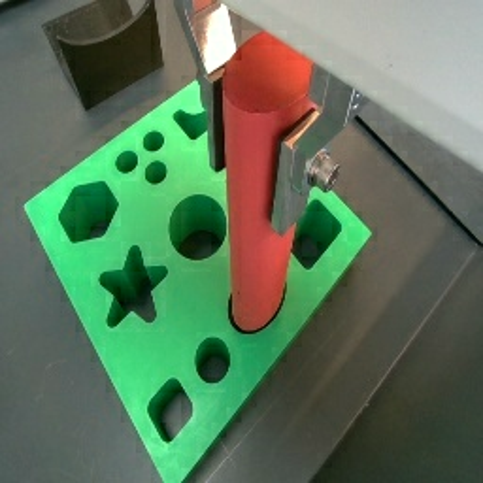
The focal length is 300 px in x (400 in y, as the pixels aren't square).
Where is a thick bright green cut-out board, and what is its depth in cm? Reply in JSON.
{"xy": [148, 363], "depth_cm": 22.3}
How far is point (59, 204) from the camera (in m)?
0.273
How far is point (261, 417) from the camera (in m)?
0.256
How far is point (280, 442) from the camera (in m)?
0.249
